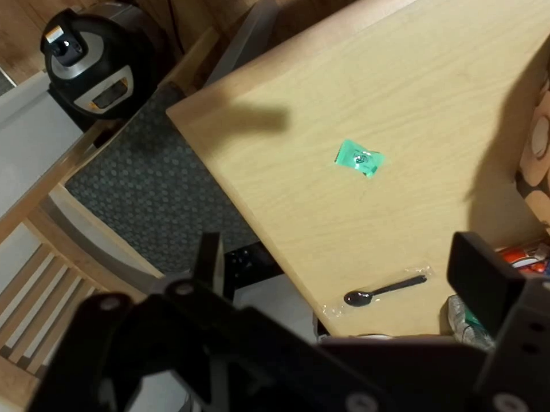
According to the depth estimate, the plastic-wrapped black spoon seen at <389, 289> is 27 inches from the camera.
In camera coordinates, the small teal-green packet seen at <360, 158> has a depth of 22 inches.
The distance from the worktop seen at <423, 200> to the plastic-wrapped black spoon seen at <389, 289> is 7 inches.
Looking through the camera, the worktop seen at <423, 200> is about 23 inches away.
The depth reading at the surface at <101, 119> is 46 inches.
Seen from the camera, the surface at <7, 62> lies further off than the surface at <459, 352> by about 49 inches.
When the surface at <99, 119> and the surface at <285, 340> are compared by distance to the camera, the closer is the surface at <285, 340>.
